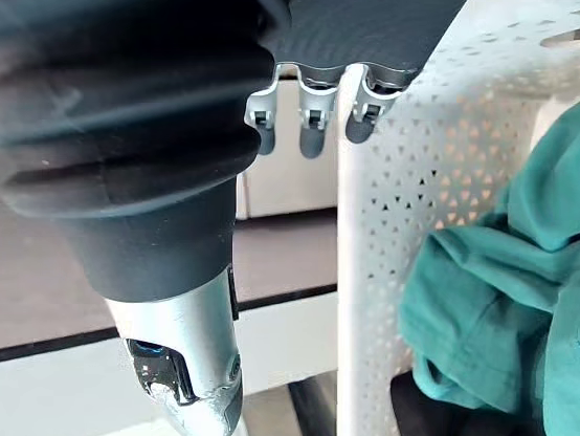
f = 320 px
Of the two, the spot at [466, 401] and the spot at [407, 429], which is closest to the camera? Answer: spot at [466, 401]
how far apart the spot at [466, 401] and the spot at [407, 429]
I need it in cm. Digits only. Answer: 5.3
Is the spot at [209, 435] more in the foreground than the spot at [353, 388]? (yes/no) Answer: yes
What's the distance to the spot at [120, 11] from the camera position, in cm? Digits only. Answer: 3.7
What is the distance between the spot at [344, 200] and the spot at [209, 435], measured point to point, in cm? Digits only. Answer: 14.3
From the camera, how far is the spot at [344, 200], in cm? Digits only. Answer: 18.5
